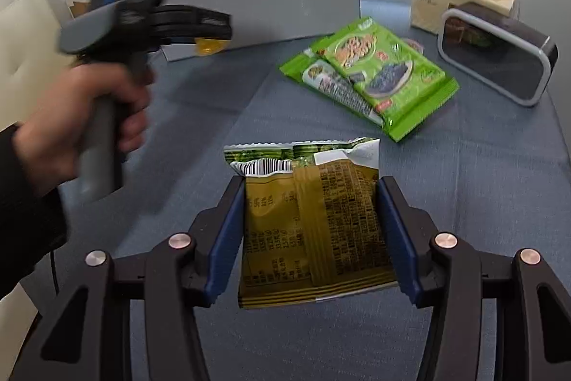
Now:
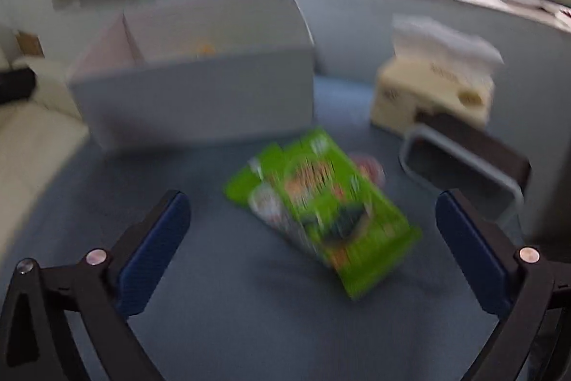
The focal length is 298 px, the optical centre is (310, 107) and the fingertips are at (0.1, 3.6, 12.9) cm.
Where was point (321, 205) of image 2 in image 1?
[367, 65]
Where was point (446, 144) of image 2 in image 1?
[473, 20]
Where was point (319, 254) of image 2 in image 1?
[365, 107]
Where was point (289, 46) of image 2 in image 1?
out of view
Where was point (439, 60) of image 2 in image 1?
out of view
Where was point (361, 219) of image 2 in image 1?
[403, 73]
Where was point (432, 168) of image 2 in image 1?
[467, 59]
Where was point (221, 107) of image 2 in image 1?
[279, 6]
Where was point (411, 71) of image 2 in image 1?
out of view
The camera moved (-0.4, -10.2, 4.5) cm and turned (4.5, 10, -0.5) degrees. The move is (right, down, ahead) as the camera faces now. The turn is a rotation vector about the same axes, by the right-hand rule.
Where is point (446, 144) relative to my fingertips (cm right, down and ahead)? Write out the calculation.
Same point in image 1: (473, 20)
Lens distortion: too large to triangulate
Depth by eye ≈ 25.7 cm
Right of the camera ≈ 12.7 cm
Down from the camera ≈ 3.5 cm
Offset = (right, down, depth) − fingertips = (12.7, 3.5, 25.7) − (0.1, 3.6, 12.9) = (12.6, -0.1, 12.8) cm
Is that point where the fingertips would close? no
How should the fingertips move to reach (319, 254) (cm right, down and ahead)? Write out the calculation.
Same point in image 1: (365, 107)
Lens distortion: too large to triangulate
Depth by eye ≈ 22.8 cm
Right of the camera ≈ 0.7 cm
Down from the camera ≈ 12.3 cm
Offset = (right, down, depth) − fingertips = (0.7, 12.3, 22.8) − (0.1, 3.6, 12.9) = (0.6, 8.7, 9.9) cm
Is that point where the fingertips would close? no
